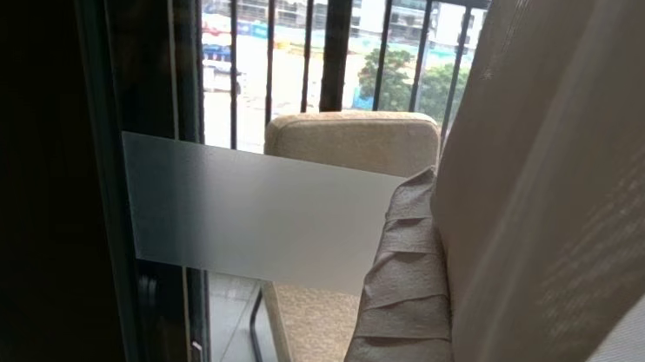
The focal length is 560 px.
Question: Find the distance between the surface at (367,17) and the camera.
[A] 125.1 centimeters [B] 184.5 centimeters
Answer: [B] 184.5 centimeters

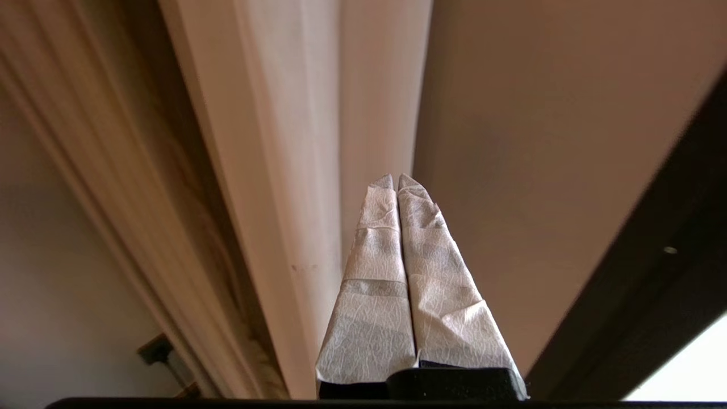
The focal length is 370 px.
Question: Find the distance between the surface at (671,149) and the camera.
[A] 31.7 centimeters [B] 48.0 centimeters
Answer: [A] 31.7 centimeters

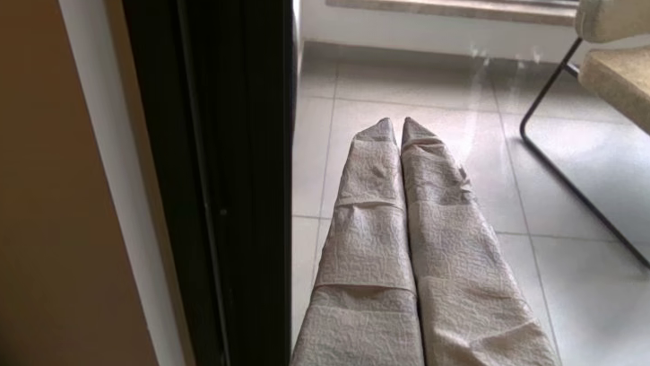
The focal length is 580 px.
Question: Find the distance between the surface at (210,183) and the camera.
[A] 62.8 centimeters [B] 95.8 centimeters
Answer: [A] 62.8 centimeters

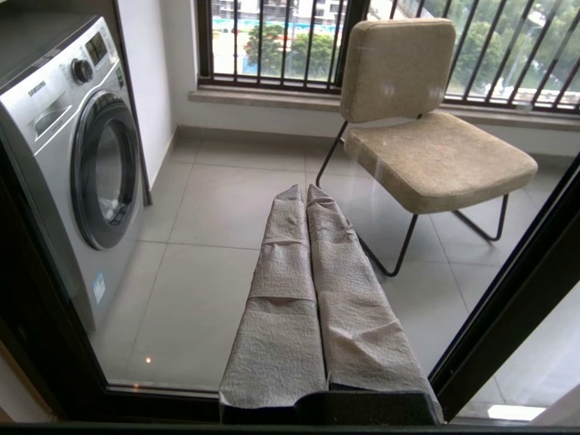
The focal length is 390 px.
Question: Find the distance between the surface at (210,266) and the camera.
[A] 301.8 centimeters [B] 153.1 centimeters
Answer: [B] 153.1 centimeters

